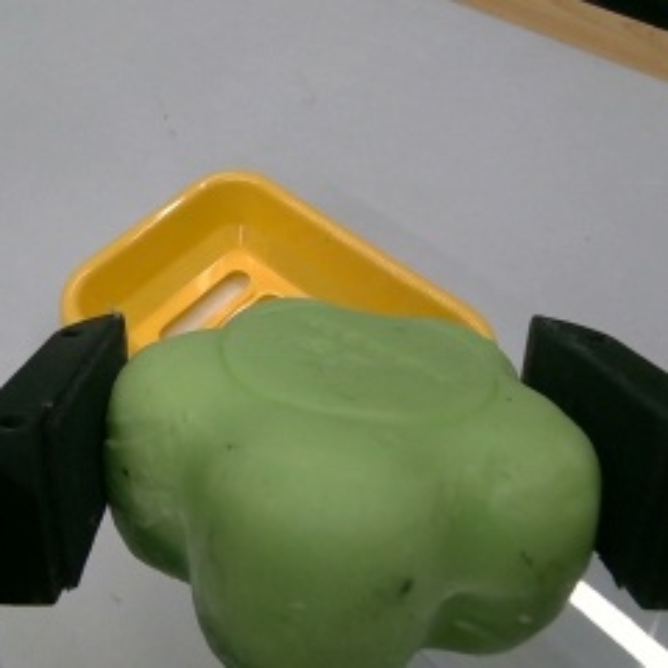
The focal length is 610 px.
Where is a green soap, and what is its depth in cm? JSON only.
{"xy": [352, 480], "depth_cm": 6.2}
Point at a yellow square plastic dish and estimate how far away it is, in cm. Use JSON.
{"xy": [237, 246], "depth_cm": 24.1}
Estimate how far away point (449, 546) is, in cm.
6.4
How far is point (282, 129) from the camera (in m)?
0.296
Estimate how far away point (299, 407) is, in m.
0.071
